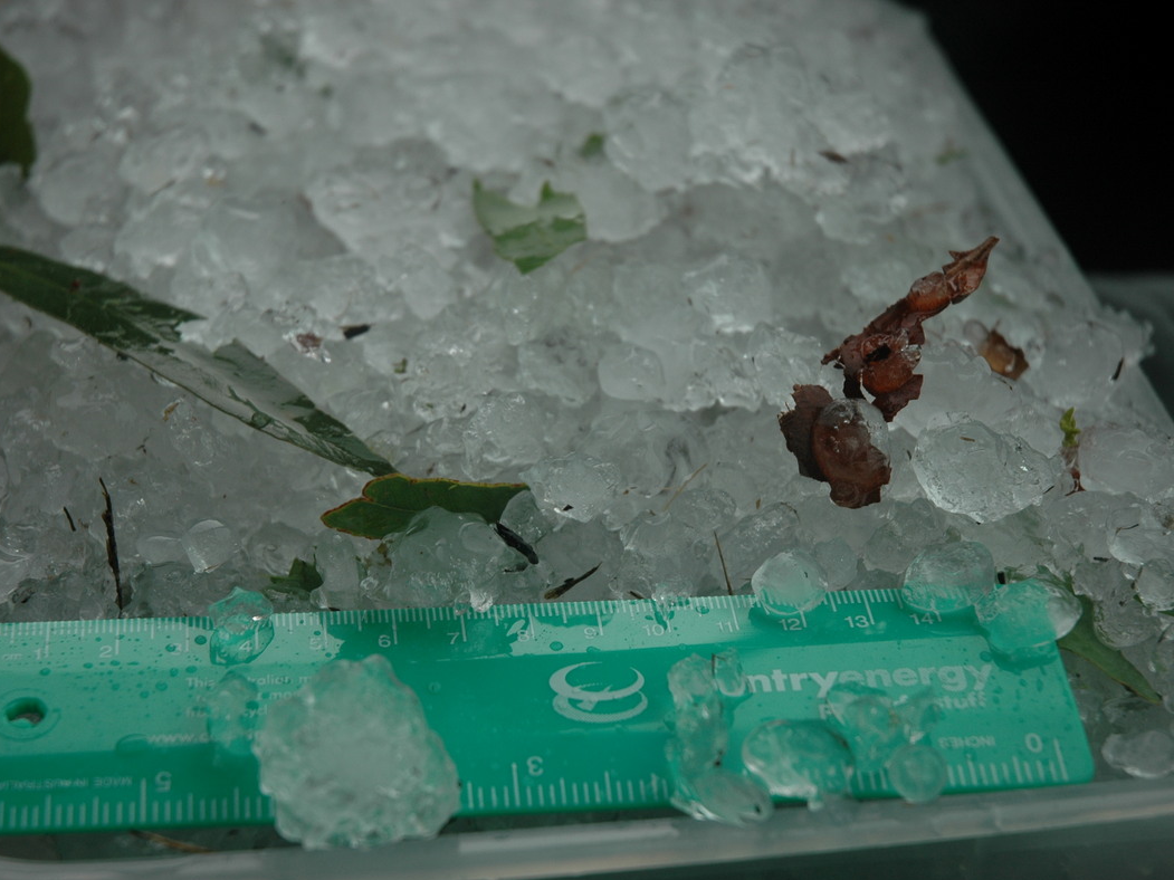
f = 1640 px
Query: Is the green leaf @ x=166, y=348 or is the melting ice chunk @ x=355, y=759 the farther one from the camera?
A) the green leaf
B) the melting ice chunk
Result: A
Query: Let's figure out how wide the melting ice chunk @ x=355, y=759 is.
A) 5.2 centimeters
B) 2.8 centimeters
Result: B
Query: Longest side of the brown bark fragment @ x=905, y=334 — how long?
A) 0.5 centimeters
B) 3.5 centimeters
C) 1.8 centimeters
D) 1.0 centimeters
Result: B
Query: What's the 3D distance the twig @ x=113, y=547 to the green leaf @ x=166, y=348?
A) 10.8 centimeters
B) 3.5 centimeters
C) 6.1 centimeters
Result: B
